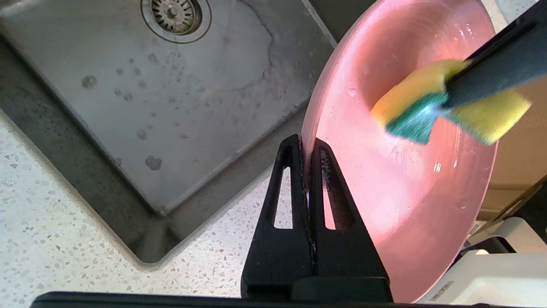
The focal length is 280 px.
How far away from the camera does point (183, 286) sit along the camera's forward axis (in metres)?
0.255

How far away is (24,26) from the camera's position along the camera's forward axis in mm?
403

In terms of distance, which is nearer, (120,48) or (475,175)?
(475,175)

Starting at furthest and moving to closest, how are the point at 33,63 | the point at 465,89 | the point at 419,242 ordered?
the point at 33,63 > the point at 419,242 > the point at 465,89

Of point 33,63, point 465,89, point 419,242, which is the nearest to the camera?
point 465,89

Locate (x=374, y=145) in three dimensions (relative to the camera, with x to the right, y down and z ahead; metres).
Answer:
(0.068, -0.009, 0.190)

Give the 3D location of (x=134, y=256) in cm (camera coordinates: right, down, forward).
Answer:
(-12.4, 8.8, 24.7)

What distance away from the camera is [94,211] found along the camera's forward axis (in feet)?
0.801

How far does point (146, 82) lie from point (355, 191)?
40.8cm

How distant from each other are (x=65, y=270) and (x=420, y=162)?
30.0 centimetres

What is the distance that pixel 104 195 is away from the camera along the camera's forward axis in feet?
1.015

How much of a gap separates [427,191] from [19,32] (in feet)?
1.852

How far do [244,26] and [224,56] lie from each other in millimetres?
75

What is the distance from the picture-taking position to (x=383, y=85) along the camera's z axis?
0.180m

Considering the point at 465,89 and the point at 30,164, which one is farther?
the point at 30,164

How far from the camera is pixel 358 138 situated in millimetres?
180

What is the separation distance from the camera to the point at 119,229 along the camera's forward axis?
0.876 ft

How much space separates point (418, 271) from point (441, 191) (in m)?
0.067

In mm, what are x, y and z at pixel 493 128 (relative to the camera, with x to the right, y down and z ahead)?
(113, -15, 141)

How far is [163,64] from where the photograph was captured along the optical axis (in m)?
0.472

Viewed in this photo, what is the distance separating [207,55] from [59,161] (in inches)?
12.54

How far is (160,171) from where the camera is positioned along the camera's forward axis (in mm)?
453

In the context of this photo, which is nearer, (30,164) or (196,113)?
(30,164)
